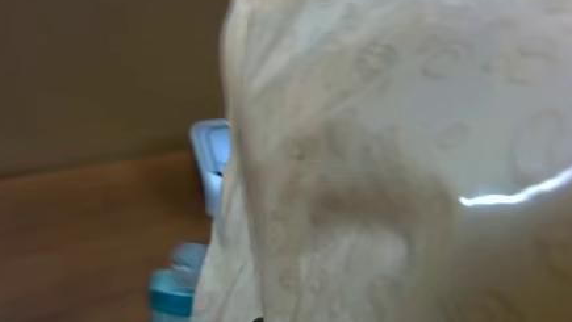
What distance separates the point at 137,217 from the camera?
596 mm

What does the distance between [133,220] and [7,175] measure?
7.79 inches

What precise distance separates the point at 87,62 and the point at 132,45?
0.197ft

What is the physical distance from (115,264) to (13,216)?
15.9 centimetres

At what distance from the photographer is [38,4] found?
488 mm

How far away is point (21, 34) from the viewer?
50.1cm

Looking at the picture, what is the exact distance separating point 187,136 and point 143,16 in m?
0.21

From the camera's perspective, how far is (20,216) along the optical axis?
0.56 meters

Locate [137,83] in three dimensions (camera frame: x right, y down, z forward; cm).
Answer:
(-20.6, -10.7, 60.1)

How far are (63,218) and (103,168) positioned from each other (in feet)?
0.35

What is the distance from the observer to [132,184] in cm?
63.8

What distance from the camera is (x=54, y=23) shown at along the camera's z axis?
0.51 metres

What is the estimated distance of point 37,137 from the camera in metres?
0.59

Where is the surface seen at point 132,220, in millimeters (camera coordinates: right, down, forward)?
(-214, 83, 591)

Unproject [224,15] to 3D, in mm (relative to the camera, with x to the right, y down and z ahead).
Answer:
(-83, -195, 586)

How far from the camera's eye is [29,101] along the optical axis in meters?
0.56

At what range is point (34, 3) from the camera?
19.09 inches

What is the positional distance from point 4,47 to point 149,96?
0.18m
